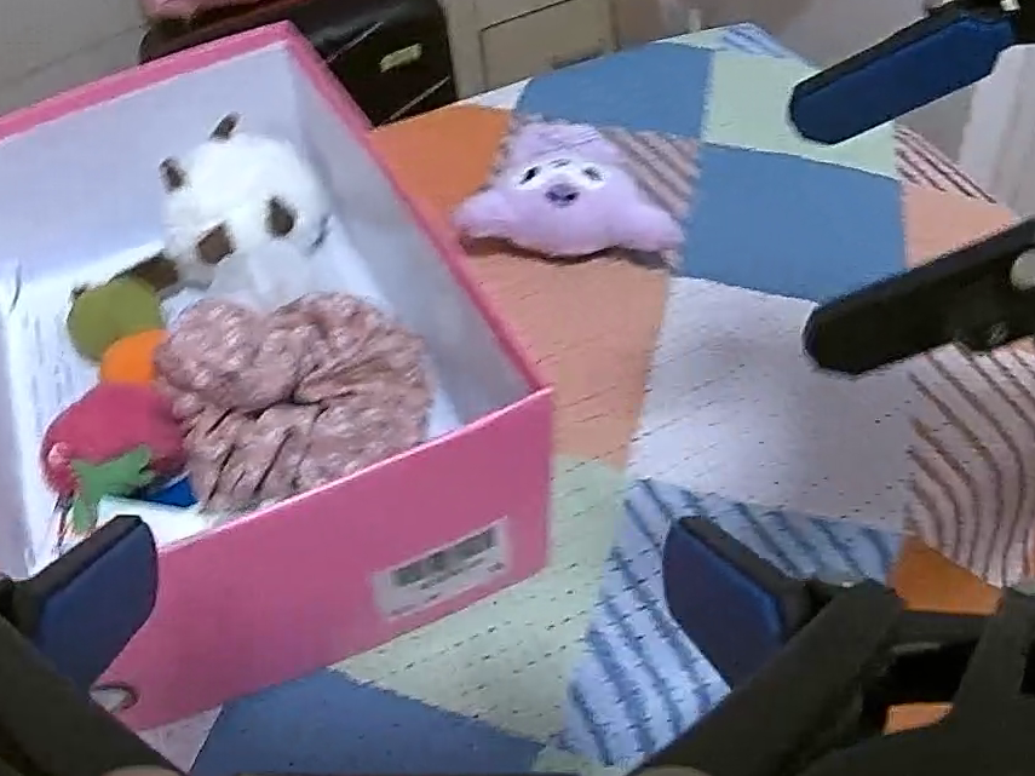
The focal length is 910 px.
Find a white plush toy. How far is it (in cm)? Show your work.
Pixel: (240, 190)
Endpoints: (163, 216), (313, 172)
Apparent span = sqrt((313 - 163)^2 + (216 - 172)^2) = 156 px
Real span ≈ 7.7 cm
Depth = focal length * real span / apparent span = 910 * 7.7 / 156 = 44.9 cm
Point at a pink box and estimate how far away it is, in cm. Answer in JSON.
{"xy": [44, 201], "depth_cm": 45.3}
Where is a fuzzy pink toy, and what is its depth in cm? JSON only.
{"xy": [562, 195], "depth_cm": 43.6}
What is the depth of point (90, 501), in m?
0.326
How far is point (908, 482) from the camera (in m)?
0.328
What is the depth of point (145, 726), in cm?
29.9
